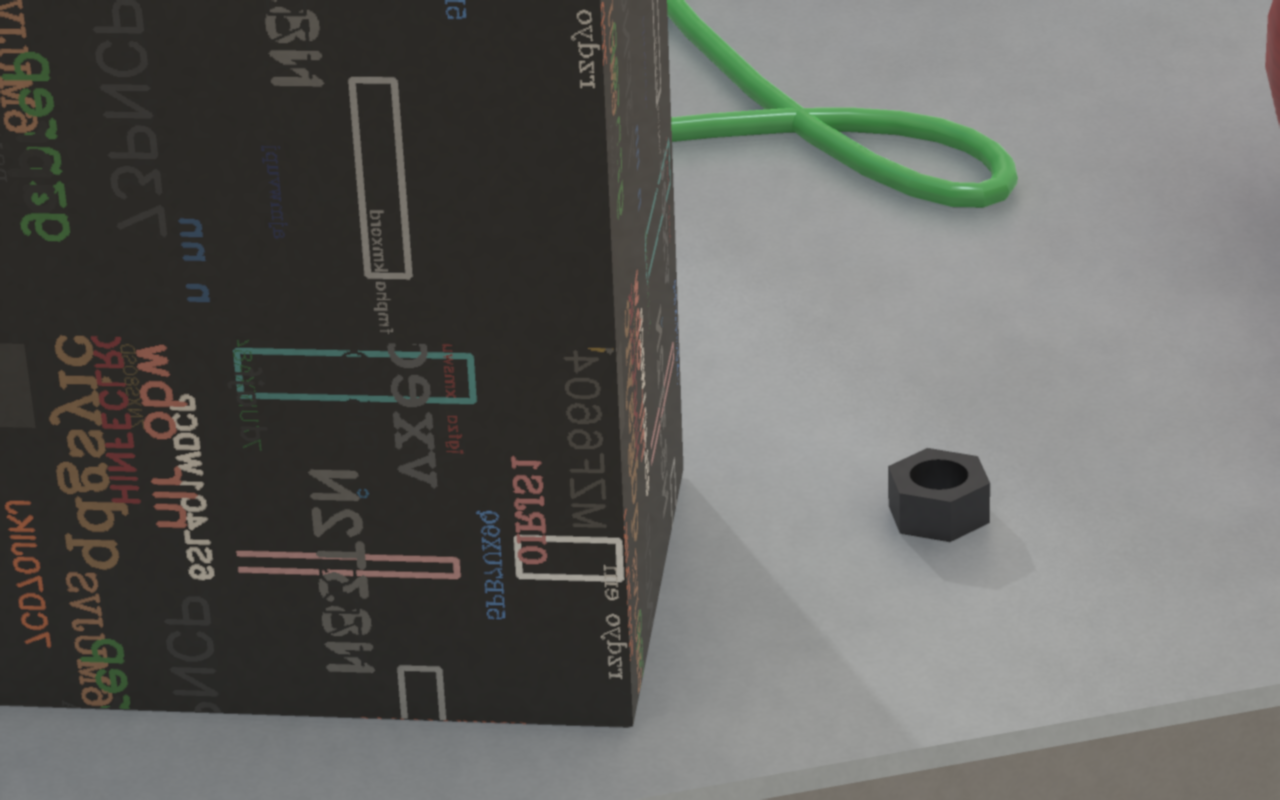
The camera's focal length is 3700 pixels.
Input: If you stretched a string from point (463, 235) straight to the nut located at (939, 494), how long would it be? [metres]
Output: 0.098
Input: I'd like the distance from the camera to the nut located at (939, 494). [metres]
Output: 0.508
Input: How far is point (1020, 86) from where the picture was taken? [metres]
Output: 0.636
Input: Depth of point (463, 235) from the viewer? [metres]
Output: 0.440
